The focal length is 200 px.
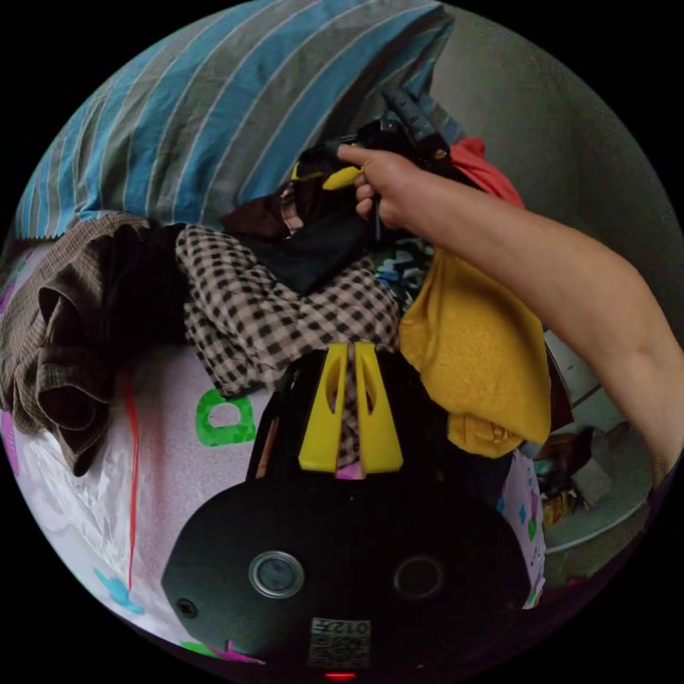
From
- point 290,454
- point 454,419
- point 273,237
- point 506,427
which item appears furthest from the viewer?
point 273,237

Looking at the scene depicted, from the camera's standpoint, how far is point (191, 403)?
232 millimetres

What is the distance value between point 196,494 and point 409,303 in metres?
0.439

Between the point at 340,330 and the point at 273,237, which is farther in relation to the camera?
the point at 273,237

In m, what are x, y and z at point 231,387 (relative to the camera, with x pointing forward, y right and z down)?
(0.263, -0.167, 0.059)

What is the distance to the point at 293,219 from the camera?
33.9 centimetres

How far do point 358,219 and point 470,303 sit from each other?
215 mm

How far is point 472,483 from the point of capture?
23.4 cm

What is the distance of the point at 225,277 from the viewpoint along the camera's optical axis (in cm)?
21.8

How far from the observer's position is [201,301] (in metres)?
0.237

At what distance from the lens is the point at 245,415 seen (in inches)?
10.45

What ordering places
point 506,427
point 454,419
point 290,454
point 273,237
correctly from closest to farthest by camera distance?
point 290,454, point 506,427, point 454,419, point 273,237

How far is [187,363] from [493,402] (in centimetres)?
43.5

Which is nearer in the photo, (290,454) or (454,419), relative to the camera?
(290,454)

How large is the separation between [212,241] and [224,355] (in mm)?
172

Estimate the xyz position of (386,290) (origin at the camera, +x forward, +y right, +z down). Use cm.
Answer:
(30.2, 6.5, -9.0)

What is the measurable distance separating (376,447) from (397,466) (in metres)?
0.010

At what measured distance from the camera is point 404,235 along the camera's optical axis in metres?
0.295

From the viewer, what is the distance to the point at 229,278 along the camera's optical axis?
0.219m

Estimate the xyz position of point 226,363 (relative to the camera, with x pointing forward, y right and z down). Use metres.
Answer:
(0.255, -0.169, 0.022)

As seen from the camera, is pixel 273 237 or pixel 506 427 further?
pixel 273 237

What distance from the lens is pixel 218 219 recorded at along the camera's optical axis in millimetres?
353

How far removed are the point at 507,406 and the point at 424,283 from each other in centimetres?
22.9
